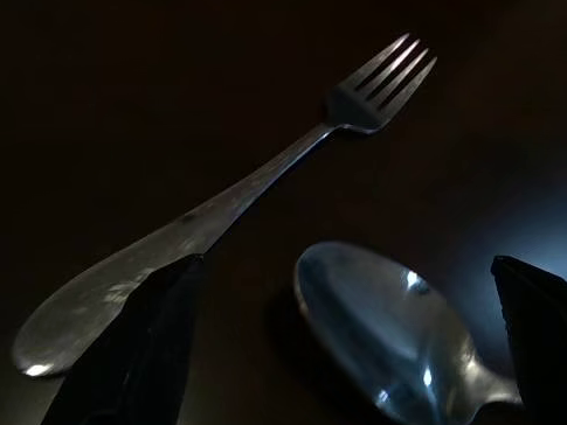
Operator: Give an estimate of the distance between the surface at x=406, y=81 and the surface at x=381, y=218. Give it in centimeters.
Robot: 9.5 centimetres
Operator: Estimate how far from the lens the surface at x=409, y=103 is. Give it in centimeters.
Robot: 23.2 centimetres
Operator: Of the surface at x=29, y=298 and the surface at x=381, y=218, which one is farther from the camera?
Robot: the surface at x=381, y=218
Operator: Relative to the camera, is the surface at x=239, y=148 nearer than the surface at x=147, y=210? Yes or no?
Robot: no
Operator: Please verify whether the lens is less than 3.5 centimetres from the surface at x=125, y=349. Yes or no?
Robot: no
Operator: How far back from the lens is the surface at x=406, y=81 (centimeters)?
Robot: 24.2 centimetres
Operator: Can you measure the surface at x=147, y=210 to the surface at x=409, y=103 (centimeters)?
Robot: 14.5 centimetres
